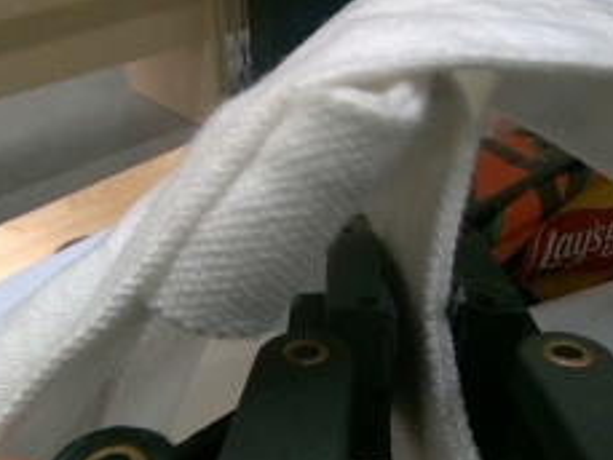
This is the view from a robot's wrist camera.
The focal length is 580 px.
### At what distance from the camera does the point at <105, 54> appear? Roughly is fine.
Estimated at 1.66 meters.

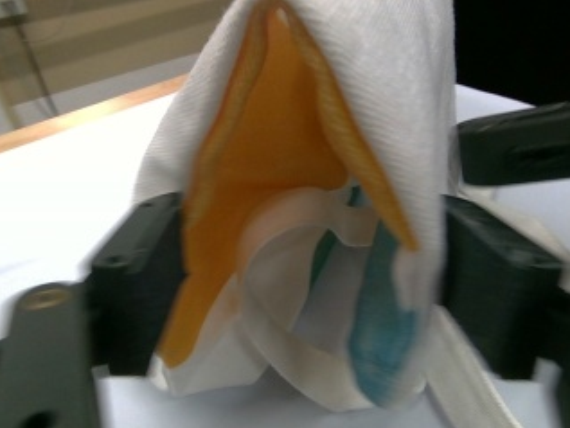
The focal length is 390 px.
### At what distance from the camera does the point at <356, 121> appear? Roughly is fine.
Estimated at 0.08 meters.

